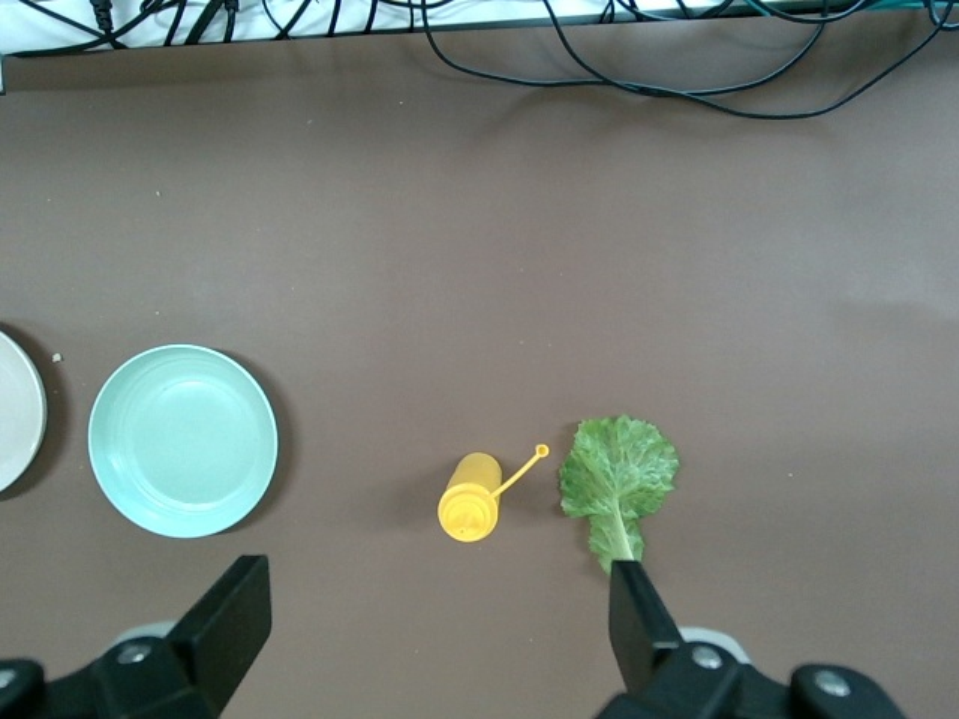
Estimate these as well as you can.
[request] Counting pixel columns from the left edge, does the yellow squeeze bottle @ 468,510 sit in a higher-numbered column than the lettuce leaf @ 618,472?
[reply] no
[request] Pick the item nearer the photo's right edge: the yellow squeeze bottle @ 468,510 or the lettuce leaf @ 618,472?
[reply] the lettuce leaf
